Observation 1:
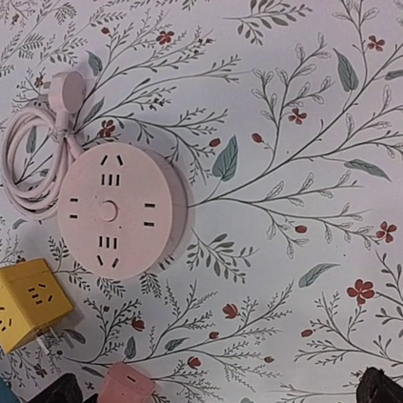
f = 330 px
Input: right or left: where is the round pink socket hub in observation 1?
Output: left
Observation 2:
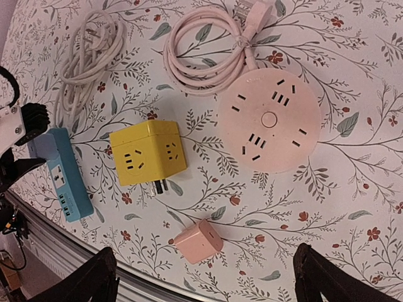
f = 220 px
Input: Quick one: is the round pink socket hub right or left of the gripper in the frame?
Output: right
